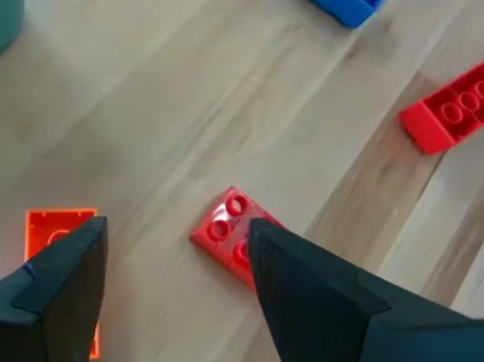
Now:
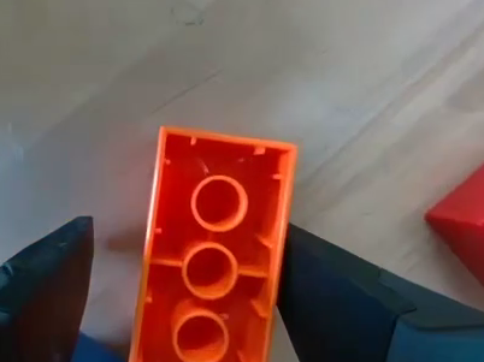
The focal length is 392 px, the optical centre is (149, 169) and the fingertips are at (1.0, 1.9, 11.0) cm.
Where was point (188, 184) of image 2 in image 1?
[41, 237]
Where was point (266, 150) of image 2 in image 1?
[82, 213]
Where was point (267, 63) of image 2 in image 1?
[86, 171]
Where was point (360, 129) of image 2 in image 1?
[145, 196]
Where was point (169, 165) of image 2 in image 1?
[33, 228]
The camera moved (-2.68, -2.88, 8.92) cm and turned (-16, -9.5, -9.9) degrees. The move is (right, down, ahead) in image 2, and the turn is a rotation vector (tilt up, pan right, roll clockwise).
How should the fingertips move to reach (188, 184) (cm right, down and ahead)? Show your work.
In image 1: (41, 237)
Lens distortion: small
Without the rotation = (41, 237) rotated by (16, 9.5, 9.9) degrees = (108, 113)
Shift in x = 108 - 188 = -80 px
Pixels from centre = 108 - 149 = -41 px
Depth = (focal length * move right - pixels from centre * move ahead) / shift = (392 * (-2.68) - (-41) * 8.92) / (-80) = (-1050.56 - (-365.72)) / (-80) = -684.84 / (-80) = 8.6 cm
Right of the camera = (x - centre x) * depth / focal length = (188 - 149) * 8.6 / 392 = 0.9 cm
Down from the camera = (y - centre y) * depth / focal length = (184 - 169) * 8.6 / 392 = 0.3 cm
From the fingertips = (right, down, depth) - fingertips = (0.9, 0.3, 8.6) - (1.0, 1.9, 11.0) = (-0.1, -1.6, -2.4) cm
Would closing now pinch that exact spot? no
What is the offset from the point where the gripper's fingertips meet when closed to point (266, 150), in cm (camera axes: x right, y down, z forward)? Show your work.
In image 1: (82, 213)
Lens distortion: small
Without the rotation = (82, 213) rotated by (16, 9.5, 9.9) degrees = (150, 97)
Shift in x = 150 - 266 = -116 px
Pixels from centre = 150 - 149 = 1 px
Depth = (focal length * move right - pixels from centre * move ahead) / shift = (392 * (-2.68) - 1 * 8.92) / (-116) = (-1050.56 - 8.92) / (-116) = -1059.48 / (-116) = 9.1 cm
Right of the camera = (x - centre x) * depth / focal length = (266 - 149) * 9.1 / 392 = 2.7 cm
Down from the camera = (y - centre y) * depth / focal length = (150 - 169) * 9.1 / 392 = -0.4 cm
From the fingertips = (right, down, depth) - fingertips = (2.7, -0.4, 9.1) - (1.0, 1.9, 11.0) = (1.7, -2.3, -1.9) cm
Would closing now pinch that exact spot? no
